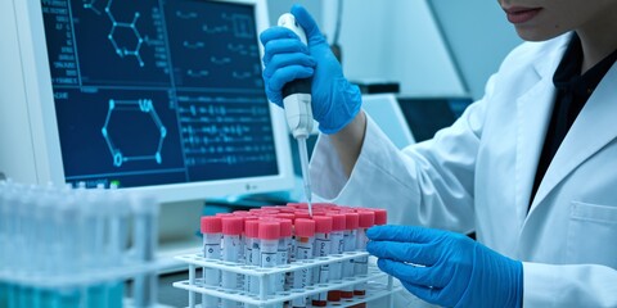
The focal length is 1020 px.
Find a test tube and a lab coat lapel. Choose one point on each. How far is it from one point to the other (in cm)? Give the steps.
Test tube: pixel (337, 250), depth ≈ 108.7 cm
Lab coat lapel: pixel (534, 127), depth ≈ 141.7 cm
Offset across the image ≈ 31.6 cm
Depth offset = 141.7 - 108.7 = 33.0 cm
Distance = sqrt(offset across the image^2 + depth offset^2) = sqrt(31.6^2 + 33.0^2) = 45.7 cm
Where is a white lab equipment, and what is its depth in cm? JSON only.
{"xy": [298, 108], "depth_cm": 116.9}
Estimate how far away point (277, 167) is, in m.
1.561
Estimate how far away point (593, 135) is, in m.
1.311
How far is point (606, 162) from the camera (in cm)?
129.3
